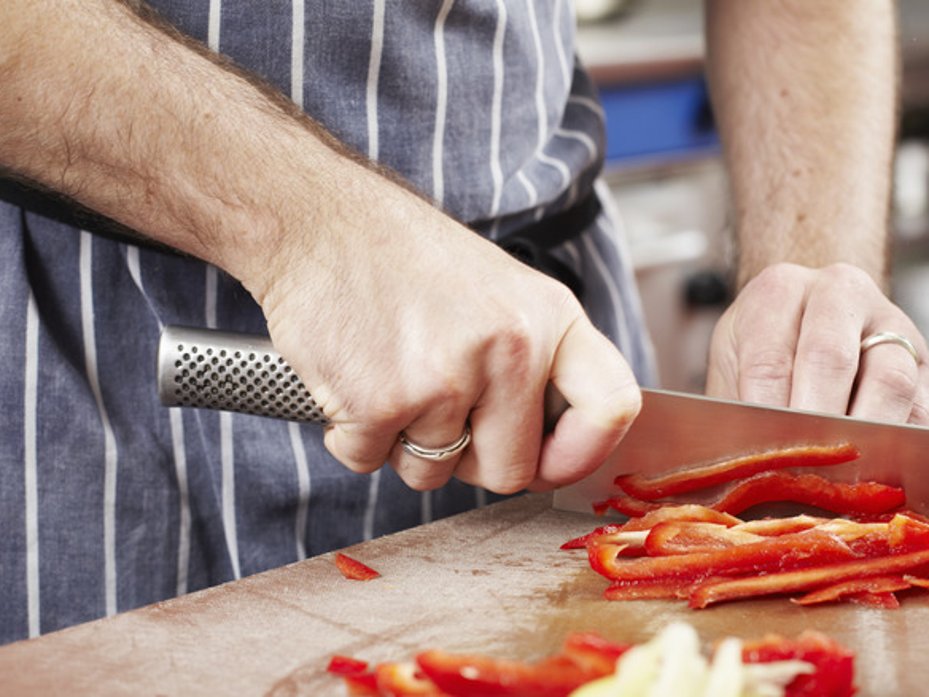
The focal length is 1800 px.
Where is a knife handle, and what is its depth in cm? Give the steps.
Pixel: (252, 377)
Opposite edges: (156, 365), (557, 419)
Apparent size = √((557 - 156)² + (419 - 365)²) = 405 px
Actual size ≈ 11.7 cm
Depth = focal length · actual size / apparent size = 1800 · 11.7 / 405 = 52.0 cm
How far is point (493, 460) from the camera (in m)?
0.513
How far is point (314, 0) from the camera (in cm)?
55.7
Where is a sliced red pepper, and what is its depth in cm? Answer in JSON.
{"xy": [813, 576], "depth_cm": 50.6}
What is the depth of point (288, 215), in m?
0.490
